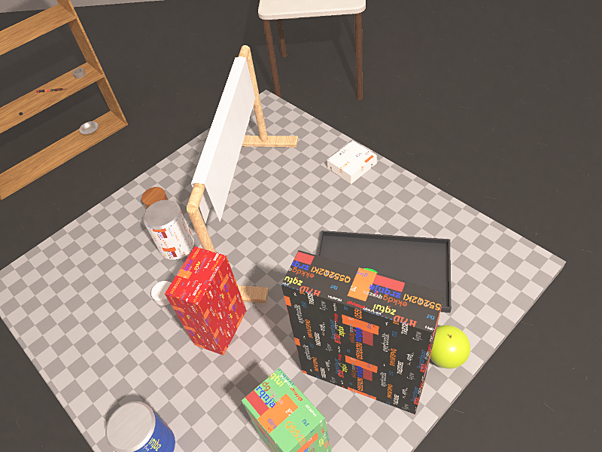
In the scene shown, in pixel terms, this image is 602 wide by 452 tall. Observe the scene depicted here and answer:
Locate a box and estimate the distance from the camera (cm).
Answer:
(362,328), 67.6 cm

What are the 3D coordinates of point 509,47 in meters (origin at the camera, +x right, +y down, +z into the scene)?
(1.029, -0.881, 2.567)

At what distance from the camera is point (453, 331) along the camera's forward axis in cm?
84.7

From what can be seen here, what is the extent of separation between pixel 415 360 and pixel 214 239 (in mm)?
551

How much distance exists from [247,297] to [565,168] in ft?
5.248

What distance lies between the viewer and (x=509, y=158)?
2.110 m

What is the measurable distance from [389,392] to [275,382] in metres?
0.198

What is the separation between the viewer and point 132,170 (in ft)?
7.510

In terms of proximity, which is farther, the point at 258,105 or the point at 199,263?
the point at 258,105

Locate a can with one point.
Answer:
[138, 430]

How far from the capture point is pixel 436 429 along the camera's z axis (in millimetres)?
1493

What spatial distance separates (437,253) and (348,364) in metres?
0.339

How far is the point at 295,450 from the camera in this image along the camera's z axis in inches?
26.51

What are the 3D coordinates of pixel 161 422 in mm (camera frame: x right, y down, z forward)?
(-213, 299, 794)

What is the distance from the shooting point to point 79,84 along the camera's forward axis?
7.345ft

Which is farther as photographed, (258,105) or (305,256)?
(258,105)

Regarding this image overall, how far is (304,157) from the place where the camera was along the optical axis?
1.223m

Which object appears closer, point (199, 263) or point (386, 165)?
point (199, 263)

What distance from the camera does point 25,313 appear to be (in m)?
1.029
